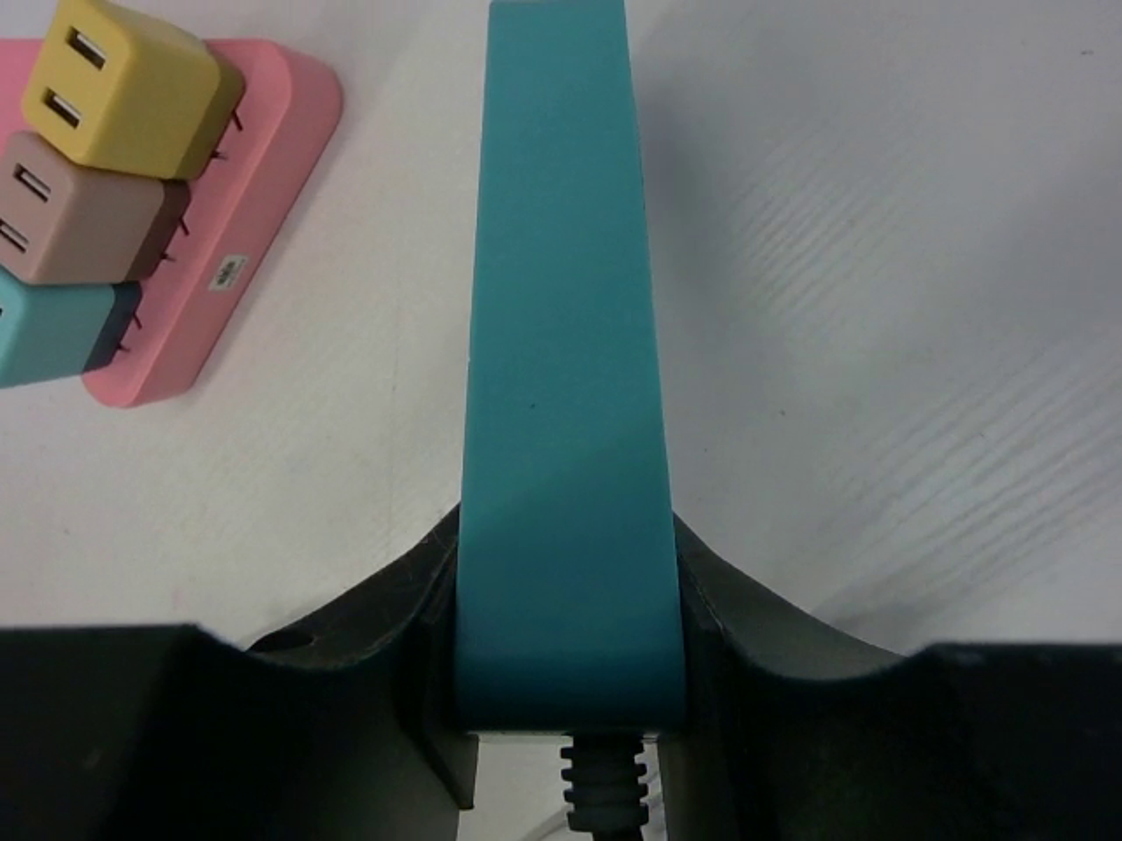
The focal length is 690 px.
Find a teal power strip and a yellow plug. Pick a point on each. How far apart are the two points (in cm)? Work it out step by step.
Teal power strip: pixel (567, 586), depth ≈ 9.9 cm
Yellow plug: pixel (127, 95), depth ≈ 18.5 cm
Offset across the image ≈ 16.6 cm
Depth offset = 18.5 - 9.9 = 8.6 cm
Straight-line distance = √(offset across the image² + depth offset²) = √(16.6² + 8.6²) = 18.7 cm
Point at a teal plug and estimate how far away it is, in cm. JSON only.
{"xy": [60, 332], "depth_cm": 22.2}
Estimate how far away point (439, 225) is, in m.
0.238
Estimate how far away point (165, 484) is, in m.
0.300
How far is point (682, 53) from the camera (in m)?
0.203
